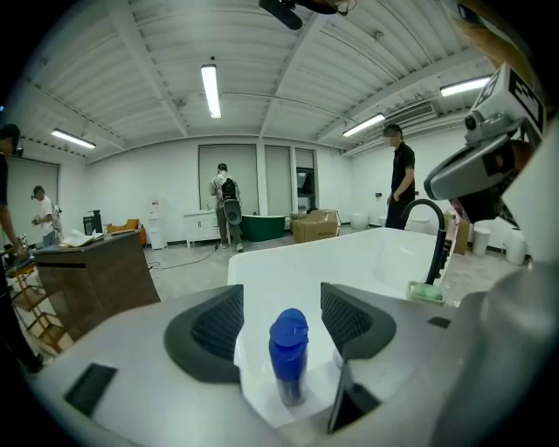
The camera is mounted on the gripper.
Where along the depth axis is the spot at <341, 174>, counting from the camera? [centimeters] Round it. The spot at <341, 174> sits about 410 cm away.
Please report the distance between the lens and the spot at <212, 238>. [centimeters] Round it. It's 262 cm away.
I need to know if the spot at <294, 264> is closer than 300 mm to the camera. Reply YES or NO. NO
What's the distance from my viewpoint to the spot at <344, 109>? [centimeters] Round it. 216 cm.
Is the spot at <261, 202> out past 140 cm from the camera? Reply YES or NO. YES
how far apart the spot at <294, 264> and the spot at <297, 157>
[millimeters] Close to 3612 mm.
